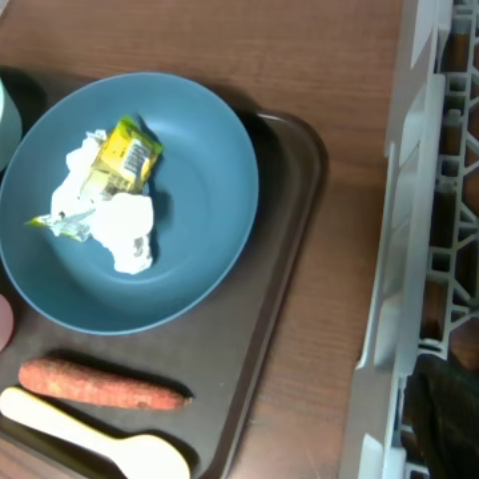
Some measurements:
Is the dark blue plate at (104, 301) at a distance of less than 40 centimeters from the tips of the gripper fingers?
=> yes
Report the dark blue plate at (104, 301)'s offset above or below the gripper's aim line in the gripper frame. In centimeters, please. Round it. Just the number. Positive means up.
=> -11
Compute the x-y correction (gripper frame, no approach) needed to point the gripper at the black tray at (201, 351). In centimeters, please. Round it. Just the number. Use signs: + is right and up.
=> [1, -14]
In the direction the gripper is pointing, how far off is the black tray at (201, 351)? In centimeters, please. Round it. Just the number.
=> 18
